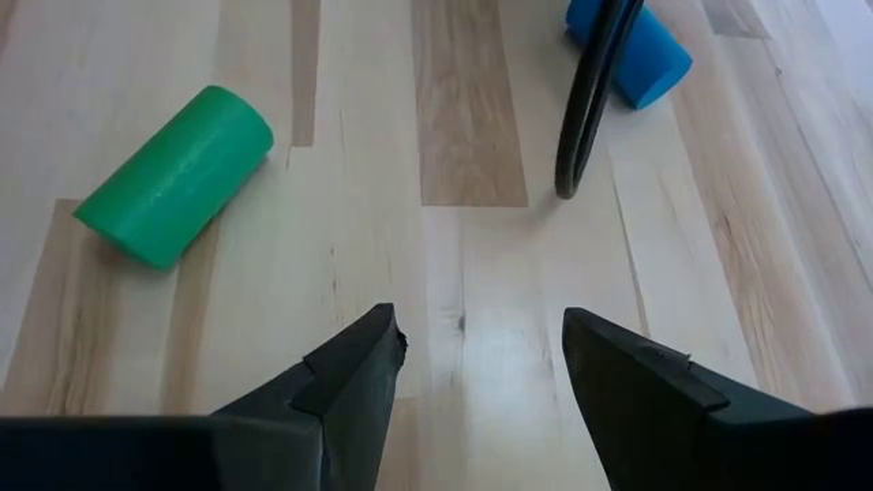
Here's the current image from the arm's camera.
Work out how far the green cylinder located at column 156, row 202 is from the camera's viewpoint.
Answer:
The depth of the green cylinder located at column 156, row 202 is 0.14 m.
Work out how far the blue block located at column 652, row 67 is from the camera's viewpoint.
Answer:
The depth of the blue block located at column 652, row 67 is 0.20 m.
